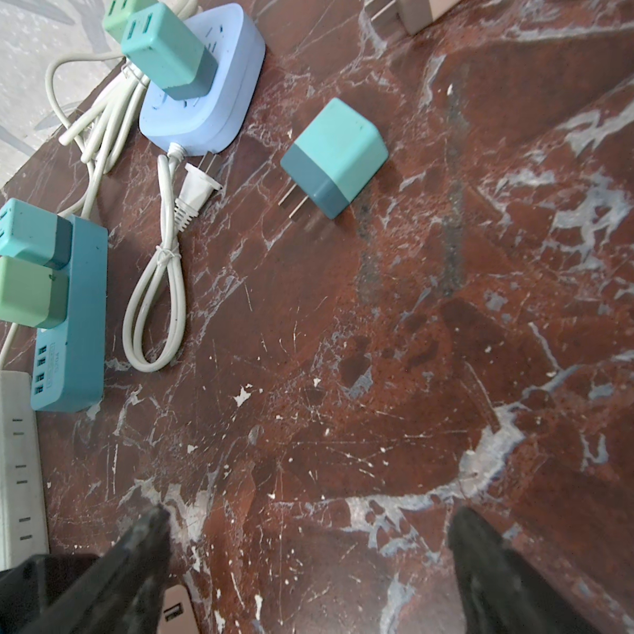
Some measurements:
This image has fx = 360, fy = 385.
Input: When shrinking the frame from the left edge only, which survives the crop longest, the white power strip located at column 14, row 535 or the teal charger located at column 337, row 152?
A. the teal charger B. the white power strip
Output: A
Input: To drag the white power strip toward the middle of the image, which side of it do you hold, left or right?
A. right B. left
Output: A
Input: A robot must accept the correct claim about distance to the camera. Which does it accept: the white power strip is nearer or the teal charger is nearer?
A. the white power strip is nearer B. the teal charger is nearer
Output: B
Input: If this photo were rotated 180 degrees, which side would the plug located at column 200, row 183 be on, right or left?
A. right B. left
Output: A
Input: If you cut the photo in half but wanted to keep the plug, which half would you keep, right or left?
A. left B. right
Output: A
Input: If the arm drove the camera straight at either of the white power strip or the teal charger at the same speed, which would leave more time to stop before impact?
A. the white power strip B. the teal charger
Output: A
